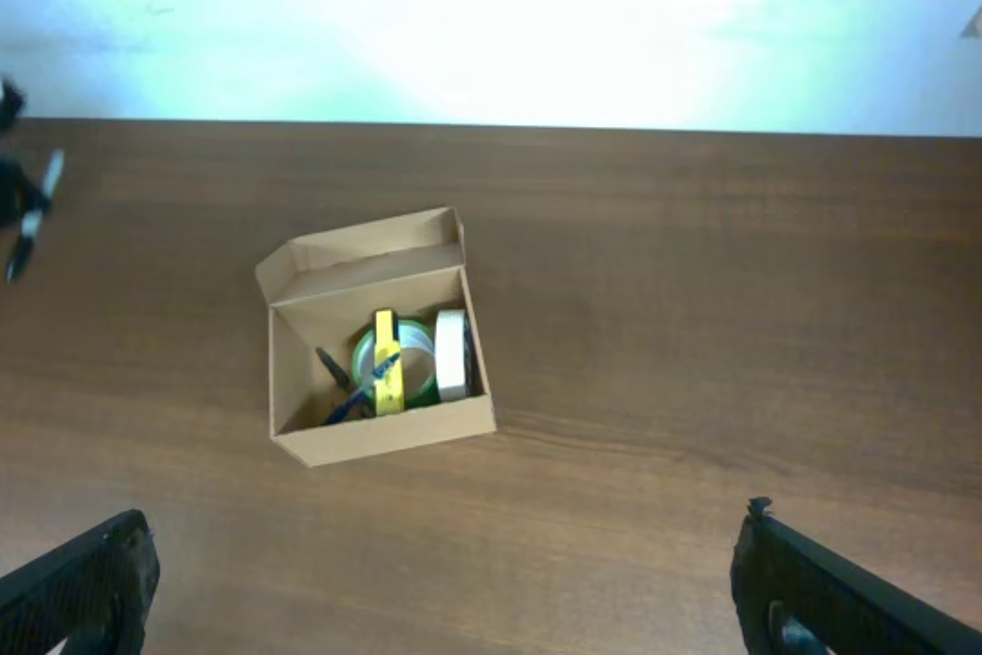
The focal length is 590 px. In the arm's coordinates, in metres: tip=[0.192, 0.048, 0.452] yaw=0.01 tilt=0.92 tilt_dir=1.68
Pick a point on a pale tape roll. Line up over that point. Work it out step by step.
Pale tape roll: at (453, 330)
Going straight down, the gripper lands at: (512, 621)
Error right in the image ≈ -0.043 m
Error up in the image ≈ 0.238 m
Image right, in the arm's axes = (cos(yaw), sin(yaw)) = (cos(0.01), sin(0.01)) = (1.000, 0.010)
Image up, in the arm's axes = (-sin(yaw), cos(yaw)) = (-0.010, 1.000)
Move = error right · image right + error up · image up = -0.043 · (1.000, 0.010) + 0.238 · (-0.010, 1.000) = (-0.045, 0.238) m
Goal = tip + move = (0.192, 0.048) + (-0.045, 0.238) = (0.147, 0.286) m
Length of the move = √((-0.045)² + 0.238²) = 0.242 m
Lined up before moving (within 0.02 m)? 0.242 ≥ 0.02, so no
